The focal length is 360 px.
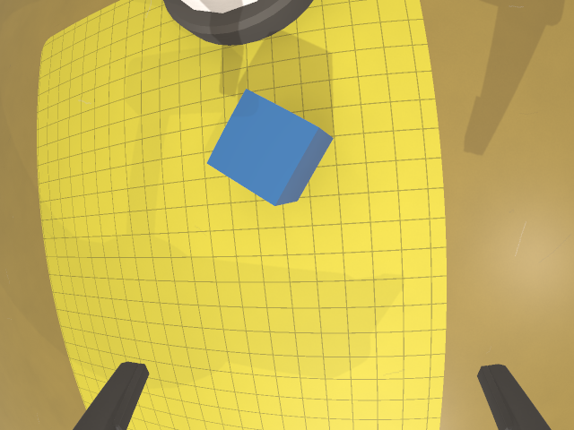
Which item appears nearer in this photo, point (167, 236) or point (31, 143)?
point (167, 236)

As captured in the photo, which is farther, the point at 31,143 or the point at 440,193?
the point at 31,143

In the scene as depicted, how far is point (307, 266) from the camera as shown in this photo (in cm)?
17.2

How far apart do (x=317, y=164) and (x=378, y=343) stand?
0.09 m

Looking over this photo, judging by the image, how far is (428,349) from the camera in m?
0.16

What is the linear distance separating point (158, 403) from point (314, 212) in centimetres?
17.2

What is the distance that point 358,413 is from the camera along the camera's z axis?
0.17 metres

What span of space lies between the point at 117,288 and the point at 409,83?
207 millimetres

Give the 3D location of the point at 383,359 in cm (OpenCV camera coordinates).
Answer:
(4.8, 7.4, 16.6)

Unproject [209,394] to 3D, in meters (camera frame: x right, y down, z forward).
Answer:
(-0.050, 0.110, 0.198)

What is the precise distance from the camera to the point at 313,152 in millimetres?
144

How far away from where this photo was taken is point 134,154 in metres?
0.20

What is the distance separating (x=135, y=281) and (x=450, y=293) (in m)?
0.18

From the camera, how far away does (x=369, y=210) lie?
16.1 cm

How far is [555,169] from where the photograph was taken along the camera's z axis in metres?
0.13

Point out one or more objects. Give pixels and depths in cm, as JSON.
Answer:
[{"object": "block", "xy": [269, 150], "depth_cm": 13.6}]

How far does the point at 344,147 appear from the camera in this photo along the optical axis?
16.2cm

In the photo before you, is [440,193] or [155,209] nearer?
[440,193]
